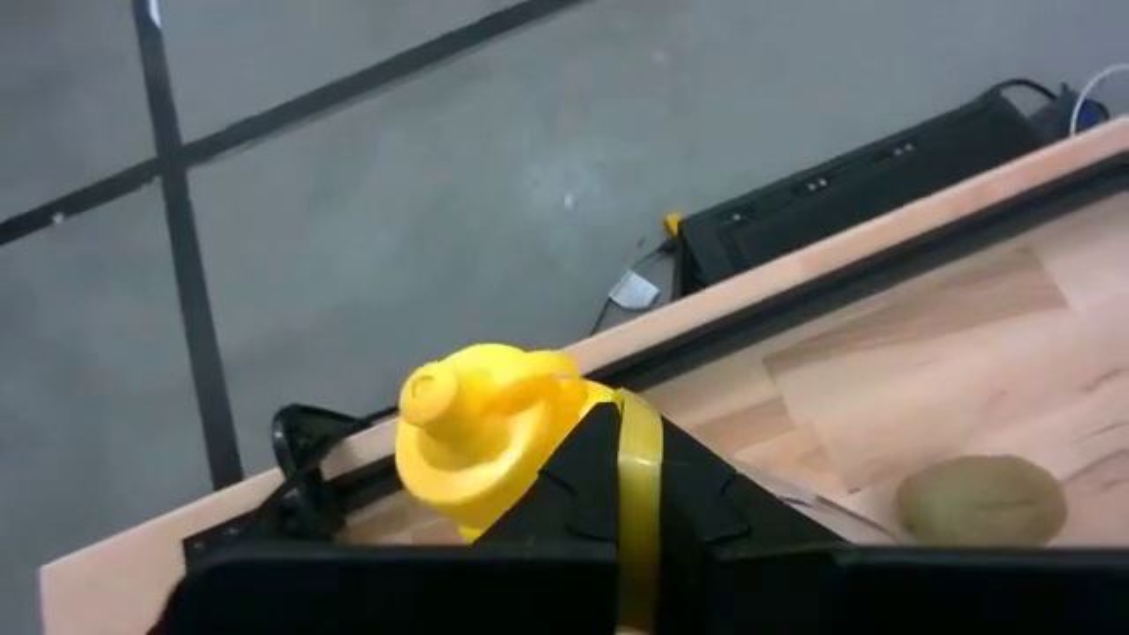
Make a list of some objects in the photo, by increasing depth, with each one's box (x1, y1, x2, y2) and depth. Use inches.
1. brown potato: [896, 455, 1067, 547], 10.5 in
2. black clamp: [183, 404, 399, 564], 12.4 in
3. black power strip: [676, 81, 1076, 295], 29.0 in

